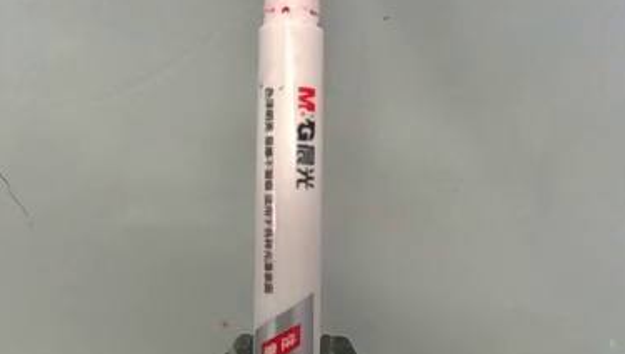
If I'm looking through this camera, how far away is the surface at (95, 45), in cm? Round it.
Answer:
About 15 cm.
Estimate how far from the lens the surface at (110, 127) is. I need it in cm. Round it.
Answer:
About 16 cm.
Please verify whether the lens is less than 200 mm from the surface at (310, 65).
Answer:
Yes.
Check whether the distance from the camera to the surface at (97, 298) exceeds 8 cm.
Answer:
Yes.
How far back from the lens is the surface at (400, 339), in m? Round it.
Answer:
About 0.20 m.
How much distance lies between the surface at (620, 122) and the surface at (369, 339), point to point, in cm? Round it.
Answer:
About 9 cm.
